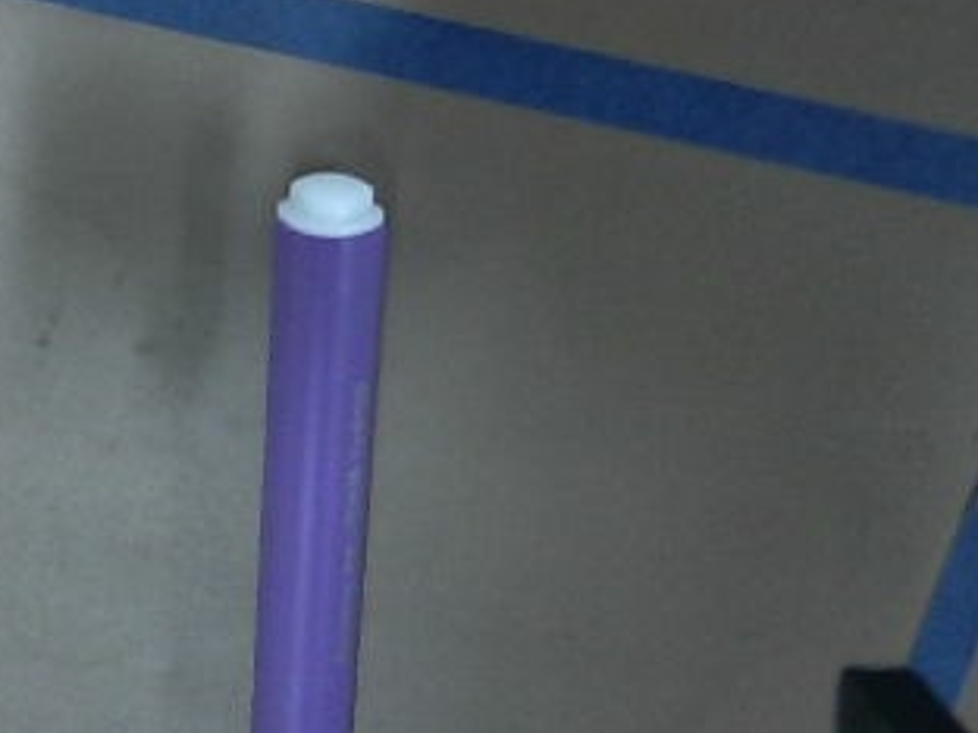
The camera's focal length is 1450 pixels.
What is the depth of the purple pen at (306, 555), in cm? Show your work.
Real span ~ 1.5 cm
Edges: (262, 553), (362, 558)
Span in the image = sqrt((362 - 262)**2 + (558 - 553)**2) = 100 px
Depth = focal length * real span / span in the image = 1450 * 1.5 / 100 = 21.8 cm
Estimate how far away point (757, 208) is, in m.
0.208
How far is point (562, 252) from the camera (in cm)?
21.1
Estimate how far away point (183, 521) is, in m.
0.225
